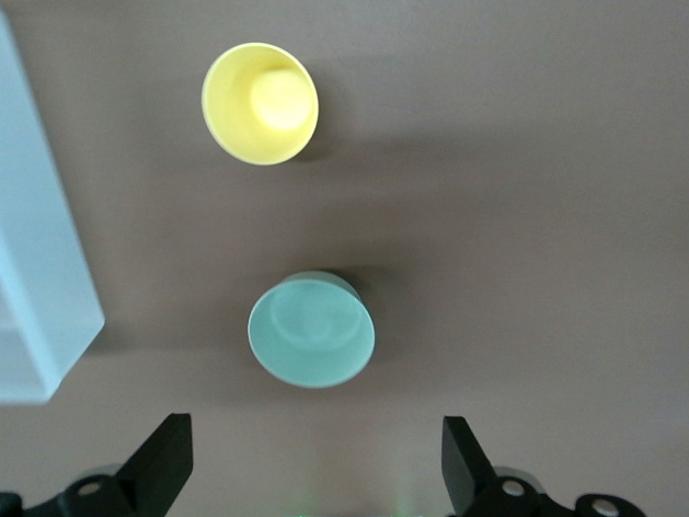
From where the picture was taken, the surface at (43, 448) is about 55.4 cm away.
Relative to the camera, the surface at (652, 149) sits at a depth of 36.1 cm.
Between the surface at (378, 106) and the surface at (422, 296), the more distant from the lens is the surface at (422, 296).
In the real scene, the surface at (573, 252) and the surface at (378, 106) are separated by 23.3 cm, point to point.
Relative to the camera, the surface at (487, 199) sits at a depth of 38.7 cm.
